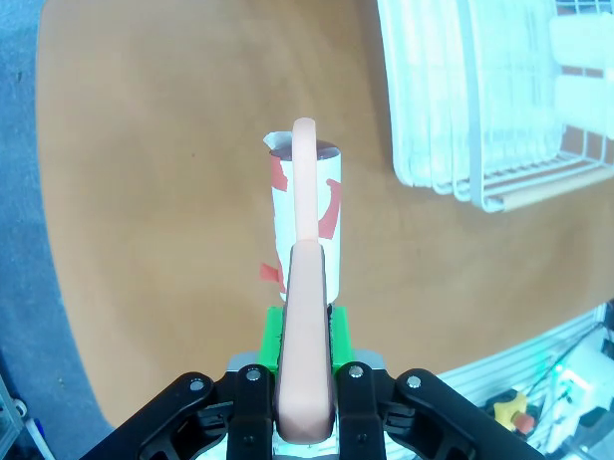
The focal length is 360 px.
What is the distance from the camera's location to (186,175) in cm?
37.9

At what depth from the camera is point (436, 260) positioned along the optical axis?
45.7 cm

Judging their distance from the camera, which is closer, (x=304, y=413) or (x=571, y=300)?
(x=304, y=413)

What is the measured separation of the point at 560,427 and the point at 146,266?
1.091 meters

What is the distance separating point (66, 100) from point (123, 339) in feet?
0.964

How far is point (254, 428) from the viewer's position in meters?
0.086

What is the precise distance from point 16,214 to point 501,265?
1.496 metres

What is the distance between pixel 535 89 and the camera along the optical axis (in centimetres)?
42.4

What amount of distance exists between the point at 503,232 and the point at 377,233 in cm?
20.7

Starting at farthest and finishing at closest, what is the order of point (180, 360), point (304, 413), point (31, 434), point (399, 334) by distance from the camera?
point (31, 434), point (399, 334), point (180, 360), point (304, 413)

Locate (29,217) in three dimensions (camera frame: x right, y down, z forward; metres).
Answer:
(-1.029, -0.049, 1.064)

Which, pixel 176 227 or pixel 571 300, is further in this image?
pixel 571 300

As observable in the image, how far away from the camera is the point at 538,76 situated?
0.419 meters

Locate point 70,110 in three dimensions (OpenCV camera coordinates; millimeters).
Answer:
(-272, -139, 338)

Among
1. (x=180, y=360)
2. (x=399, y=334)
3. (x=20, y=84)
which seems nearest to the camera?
(x=180, y=360)

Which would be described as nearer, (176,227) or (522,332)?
(176,227)

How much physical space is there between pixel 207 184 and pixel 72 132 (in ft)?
0.578

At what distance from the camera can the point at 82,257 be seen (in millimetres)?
365

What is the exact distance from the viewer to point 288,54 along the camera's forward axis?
0.382 m

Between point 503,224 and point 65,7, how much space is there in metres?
0.663

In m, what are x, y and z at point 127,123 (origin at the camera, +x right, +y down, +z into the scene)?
(-0.200, -0.119, 0.357)

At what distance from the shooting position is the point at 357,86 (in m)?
0.404

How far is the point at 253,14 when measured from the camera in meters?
0.366
